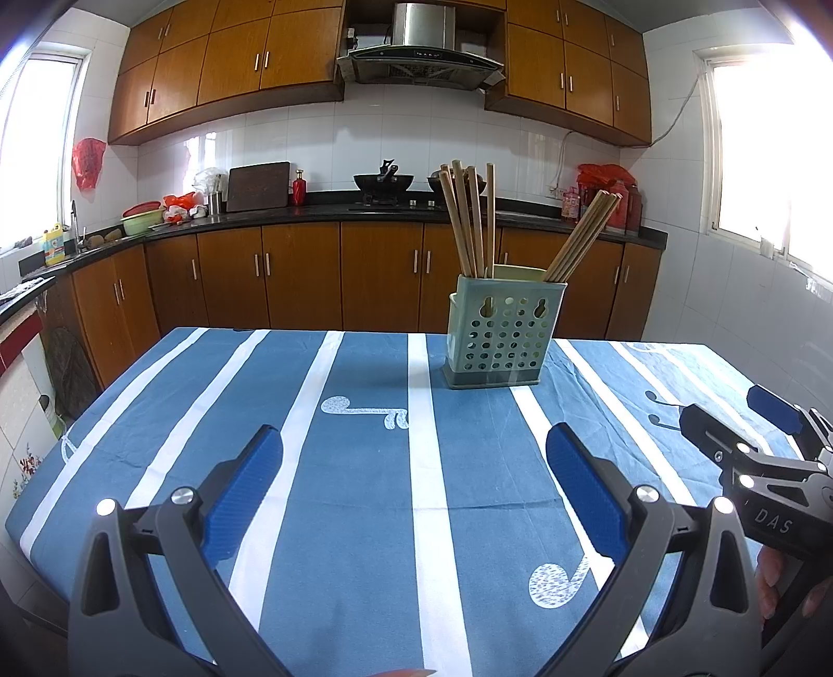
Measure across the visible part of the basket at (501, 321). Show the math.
Real size ≈ 15.4 cm
Edge pixels: (499, 385), (510, 266)
Size in pixels = √((510 − 499)² + (385 − 266)²) = 120 px
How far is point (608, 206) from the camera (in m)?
0.267
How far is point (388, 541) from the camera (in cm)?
20.5
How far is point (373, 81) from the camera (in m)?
1.463
